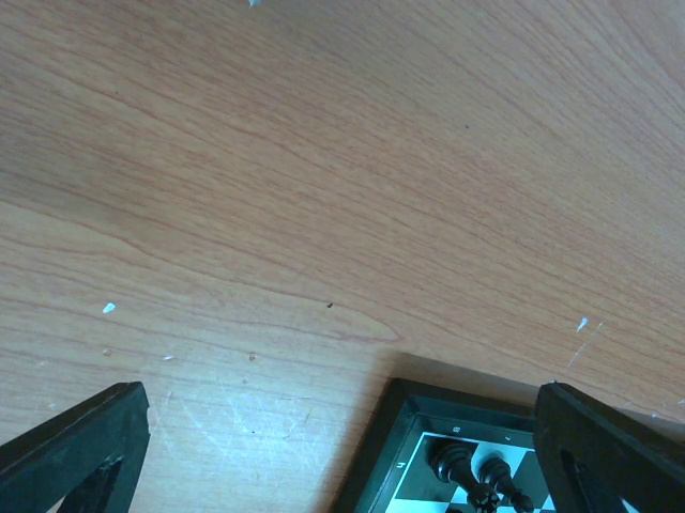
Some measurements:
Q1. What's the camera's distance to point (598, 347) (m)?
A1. roughly 0.221 meters

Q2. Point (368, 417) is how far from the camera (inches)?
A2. roughly 7.1 inches

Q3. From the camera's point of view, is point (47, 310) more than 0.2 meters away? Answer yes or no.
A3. no

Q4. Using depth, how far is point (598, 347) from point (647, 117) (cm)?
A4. roughly 11.7 centimeters

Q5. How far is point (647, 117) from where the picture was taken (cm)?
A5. roughly 18.8 centimeters

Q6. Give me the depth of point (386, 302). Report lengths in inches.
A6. roughly 6.6 inches

